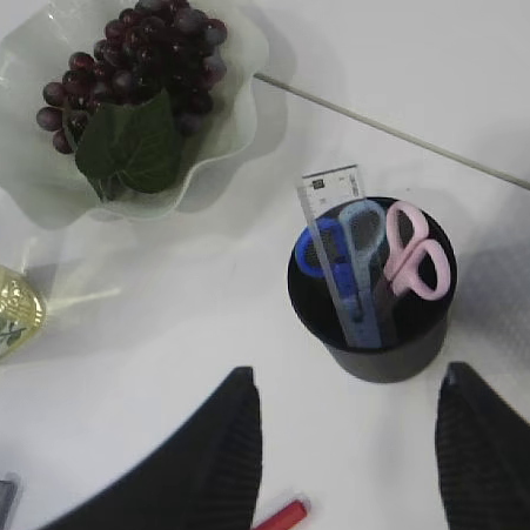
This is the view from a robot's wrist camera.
how far left-right is the pen holder seen at (410,361) relative to the hand
Use inches.

Close to 1.5 inches right.

how far left-right is the bottle seen at (8,308) relative to the hand
Use inches.

Close to 8.4 inches left.

Please report the distance between the lens and the bottle seen at (8,308). Use inches.

It's 14.8 inches away.

Give me the depth of the pen holder seen at (410,361). Use inches.

The pen holder seen at (410,361) sits about 12.0 inches away.

